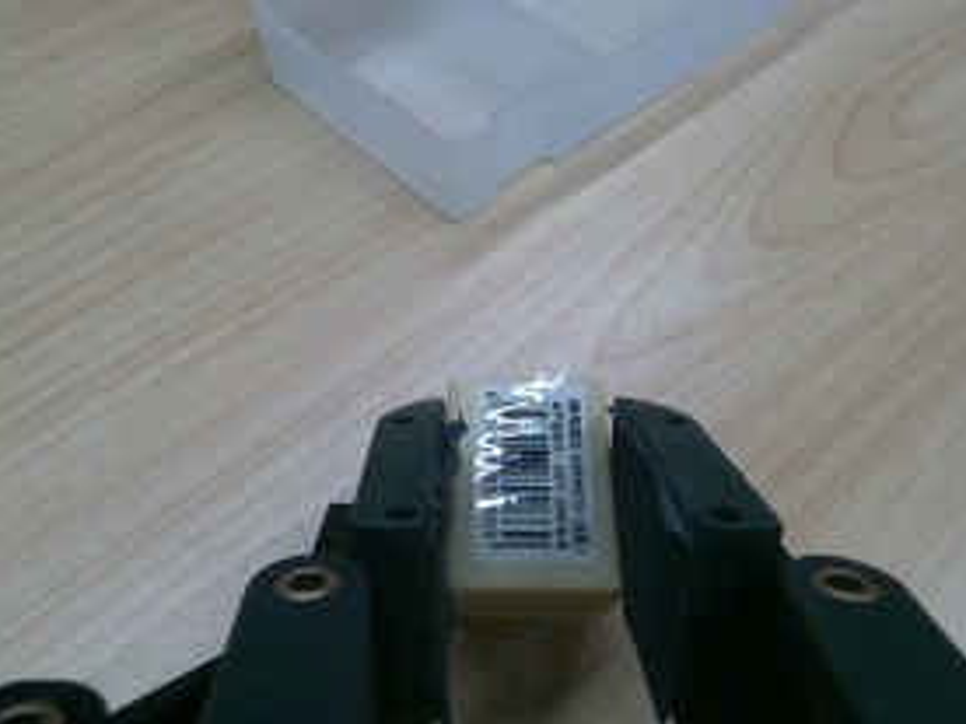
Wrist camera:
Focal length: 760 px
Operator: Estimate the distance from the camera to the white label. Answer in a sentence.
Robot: I'd estimate 0.096 m.
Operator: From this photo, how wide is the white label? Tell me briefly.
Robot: Close to 0.015 m.
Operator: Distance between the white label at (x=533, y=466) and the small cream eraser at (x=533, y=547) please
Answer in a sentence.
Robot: It's about 0.011 m.
